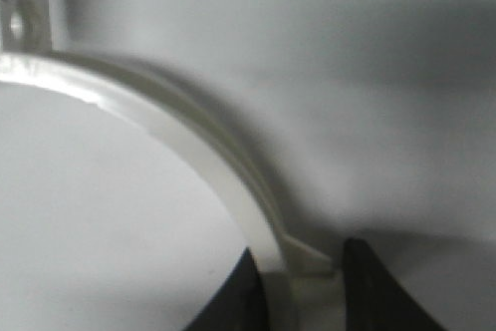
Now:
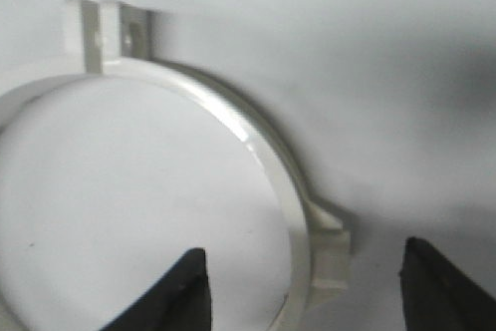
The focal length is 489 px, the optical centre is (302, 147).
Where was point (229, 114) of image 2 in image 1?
[162, 124]
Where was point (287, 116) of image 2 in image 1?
[250, 117]
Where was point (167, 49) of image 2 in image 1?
[78, 35]
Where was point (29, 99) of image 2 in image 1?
out of view
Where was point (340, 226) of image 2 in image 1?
[328, 266]
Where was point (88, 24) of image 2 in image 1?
out of view
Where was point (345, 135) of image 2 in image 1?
[329, 138]
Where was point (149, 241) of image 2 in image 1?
[81, 292]
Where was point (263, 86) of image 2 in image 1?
[214, 79]
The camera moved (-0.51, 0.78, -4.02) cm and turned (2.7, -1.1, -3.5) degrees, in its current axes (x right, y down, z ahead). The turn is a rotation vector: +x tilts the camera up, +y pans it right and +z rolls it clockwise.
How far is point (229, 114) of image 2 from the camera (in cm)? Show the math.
Same point in image 1: (162, 124)
Lens distortion: small
Corrected for the turn = (162, 124) rotated by (-2.7, 1.1, 3.5) degrees = (173, 139)
Shift in x = 173 - 229 = -56 px
Pixels from centre = 173 - 302 = -129 px
Depth = (focal length × move right - pixels from centre × move ahead) / shift = (489 × (-0.51) - (-129) × (-4.02)) / (-56) = (-249.39 - 518.58) / (-56) = -767.97 / (-56) = 13.7 cm
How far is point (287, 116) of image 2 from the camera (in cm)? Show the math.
Same point in image 1: (250, 117)
Lens distortion: small
Corrected for the turn = (250, 117) rotated by (-2.7, 1.1, 3.5) degrees = (261, 137)
Shift in x = 261 - 287 = -26 px
Pixels from centre = 261 - 302 = -41 px
Depth = (focal length × move right - pixels from centre × move ahead) / shift = (489 × (-0.51) - (-41) × (-4.02)) / (-26) = (-249.39 - 164.82) / (-26) = -414.21 / (-26) = 15.9 cm
